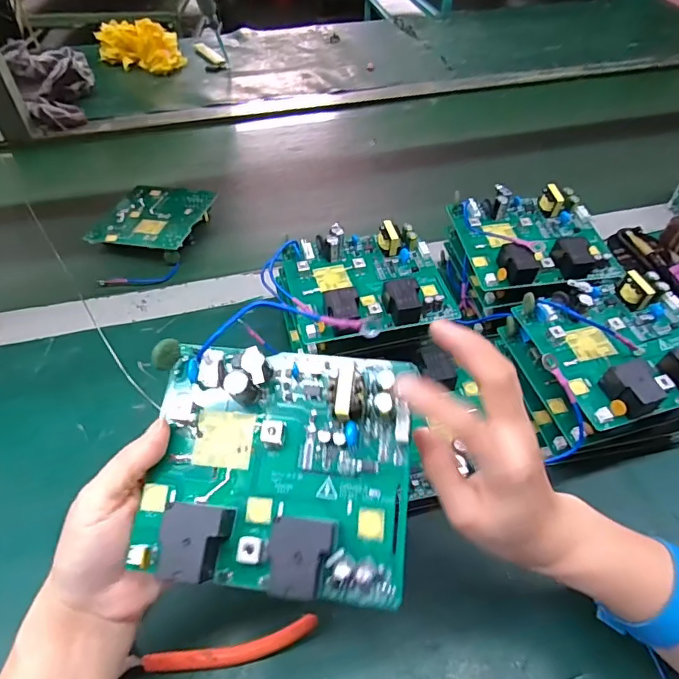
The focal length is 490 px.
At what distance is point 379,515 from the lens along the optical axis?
23.2 cm

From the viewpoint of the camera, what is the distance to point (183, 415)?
24.8 centimetres

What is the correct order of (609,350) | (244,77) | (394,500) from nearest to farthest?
(394,500), (609,350), (244,77)

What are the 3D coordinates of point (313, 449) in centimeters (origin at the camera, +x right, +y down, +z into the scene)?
(-1.3, 5.6, 24.4)

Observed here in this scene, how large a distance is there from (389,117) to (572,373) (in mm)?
596

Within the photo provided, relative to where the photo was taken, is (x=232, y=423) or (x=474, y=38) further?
(x=474, y=38)

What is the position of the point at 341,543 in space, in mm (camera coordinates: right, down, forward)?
(1, 96, 229)

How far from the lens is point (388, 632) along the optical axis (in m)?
0.307

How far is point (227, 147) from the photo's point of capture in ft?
2.417

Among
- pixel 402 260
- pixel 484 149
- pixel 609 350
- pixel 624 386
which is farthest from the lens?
pixel 484 149

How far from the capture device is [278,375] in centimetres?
25.8

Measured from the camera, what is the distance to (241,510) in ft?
0.774

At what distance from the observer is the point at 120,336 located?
47.2 cm

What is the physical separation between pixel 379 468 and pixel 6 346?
16.06 inches

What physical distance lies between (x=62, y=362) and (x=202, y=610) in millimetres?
267

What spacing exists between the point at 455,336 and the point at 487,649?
0.206m

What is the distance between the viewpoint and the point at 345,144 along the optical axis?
0.745 meters

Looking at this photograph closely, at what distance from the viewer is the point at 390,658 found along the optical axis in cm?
29.8

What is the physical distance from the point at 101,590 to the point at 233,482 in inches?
3.07

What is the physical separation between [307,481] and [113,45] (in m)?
1.022

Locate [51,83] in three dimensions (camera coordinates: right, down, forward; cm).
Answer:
(-47.2, -41.9, 79.6)

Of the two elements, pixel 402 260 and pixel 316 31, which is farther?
pixel 316 31
